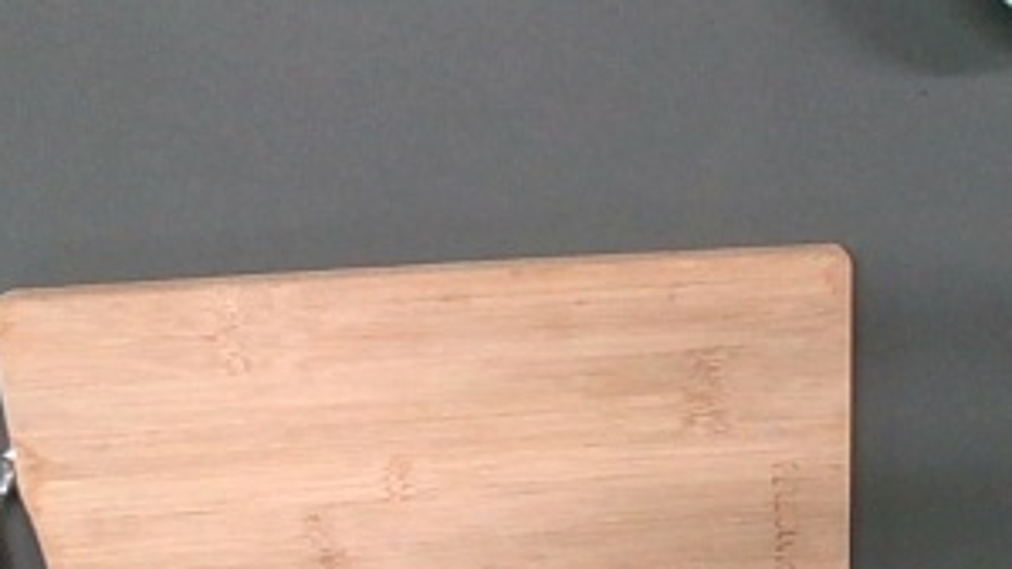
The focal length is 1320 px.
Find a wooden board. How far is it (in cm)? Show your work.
Position in the image: (428, 536)
Opposite edges: (42, 563), (846, 515)
Apparent size = sqrt((846 - 42)**2 + (563 - 515)**2) = 805 px
Actual size ~ 32.6 cm
Depth = focal length * actual size / apparent size = 1320 * 32.6 / 805 = 53.5 cm
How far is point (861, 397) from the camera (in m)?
0.53
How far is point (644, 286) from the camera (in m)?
0.50
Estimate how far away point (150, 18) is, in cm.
47.9
